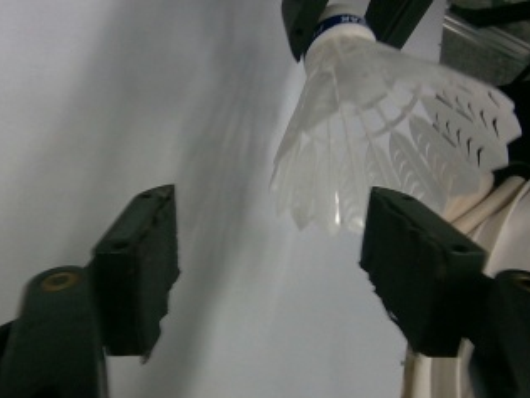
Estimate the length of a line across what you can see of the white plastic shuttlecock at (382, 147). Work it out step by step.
Physical span ~ 5.8 cm
Edge pixels: (336, 230), (429, 63)
Apparent span = sqrt((429 - 336)**2 + (230 - 63)**2) = 191 px
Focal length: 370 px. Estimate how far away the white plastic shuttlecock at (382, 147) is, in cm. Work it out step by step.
Distance from the camera = focal length * physical span / apparent span = 370 * 5.8 / 191 = 11.2 cm
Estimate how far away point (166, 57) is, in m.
0.19
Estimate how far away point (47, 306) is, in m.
0.06
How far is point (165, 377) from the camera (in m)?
0.16
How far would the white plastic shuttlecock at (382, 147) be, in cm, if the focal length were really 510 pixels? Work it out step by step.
Distance from the camera = focal length * physical span / apparent span = 510 * 5.8 / 191 = 15.5 cm
